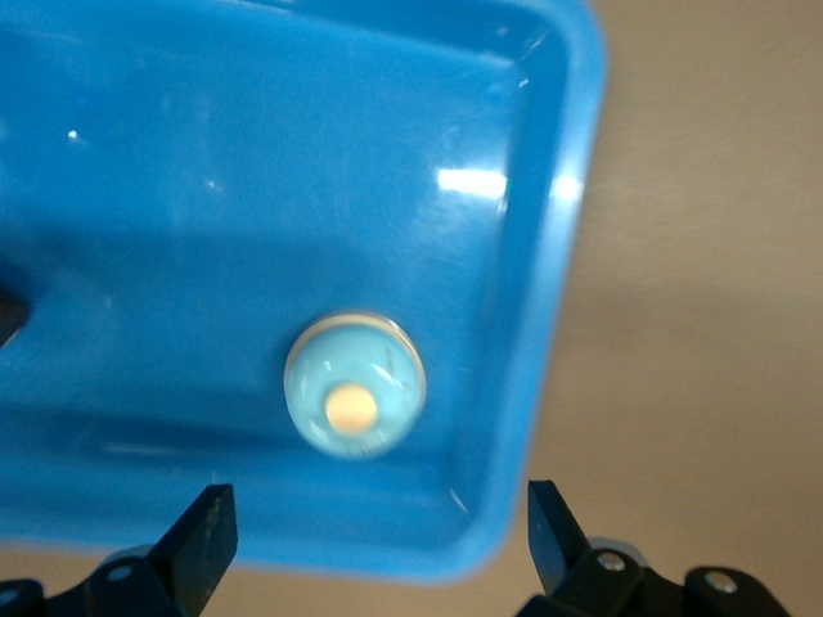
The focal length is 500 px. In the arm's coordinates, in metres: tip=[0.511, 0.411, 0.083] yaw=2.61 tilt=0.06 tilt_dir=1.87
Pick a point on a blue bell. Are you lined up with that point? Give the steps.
Blue bell: pixel (354, 384)
Where the gripper would land: (382, 433)
Offset right in the picture: about -0.010 m
Offset up in the picture: about 0.022 m
Picture right, in the arm's axes = (cos(yaw), sin(yaw)) = (cos(2.61), sin(2.61)) = (-0.862, 0.507)
Picture up, in the arm's axes = (-sin(yaw), cos(yaw)) = (-0.507, -0.862)
Move = offset right * picture right + offset up * picture up = -0.010 * (-0.862, 0.507) + 0.022 * (-0.507, -0.862) = (-0.003, -0.024) m
Goal = tip + move = (0.511, 0.411) + (-0.003, -0.024) = (0.508, 0.387) m
Length of the move = sqrt((-0.003)^2 + (-0.024)^2) = 0.024 m
Lined up (within 0.02 m)? 0.024 >= 0.02, so no
